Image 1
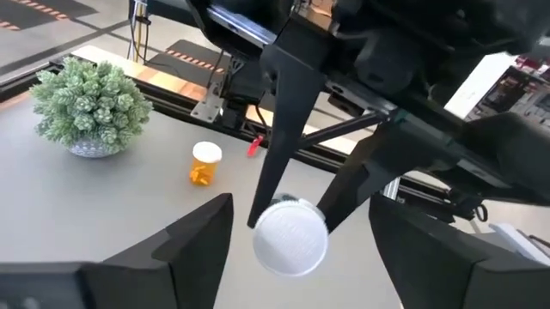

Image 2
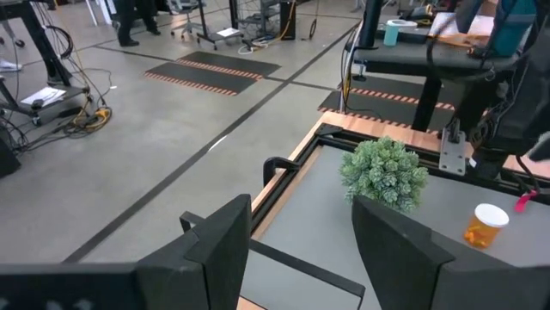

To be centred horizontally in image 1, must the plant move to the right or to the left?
right
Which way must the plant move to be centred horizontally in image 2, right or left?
left
